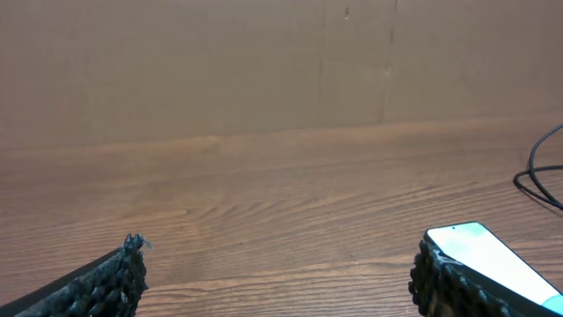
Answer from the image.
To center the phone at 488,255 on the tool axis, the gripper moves 22 cm to the right and 16 cm down.
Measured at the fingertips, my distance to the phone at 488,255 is 31 cm.
